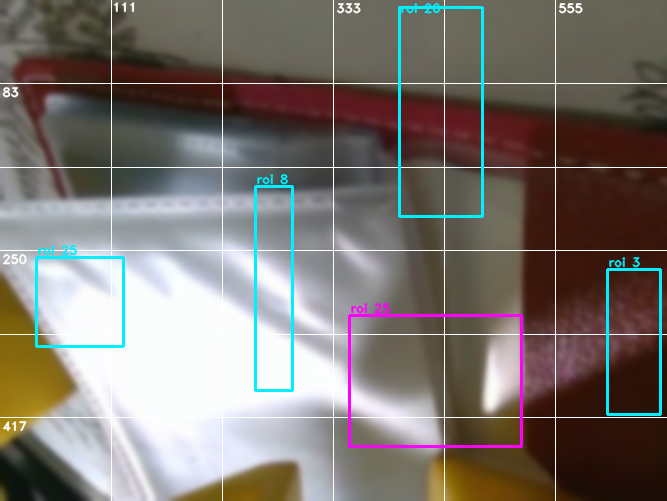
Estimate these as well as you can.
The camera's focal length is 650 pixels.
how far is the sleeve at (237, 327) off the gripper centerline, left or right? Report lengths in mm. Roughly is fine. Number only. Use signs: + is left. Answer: 19
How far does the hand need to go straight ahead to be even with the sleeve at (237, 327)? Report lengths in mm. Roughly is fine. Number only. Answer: 13
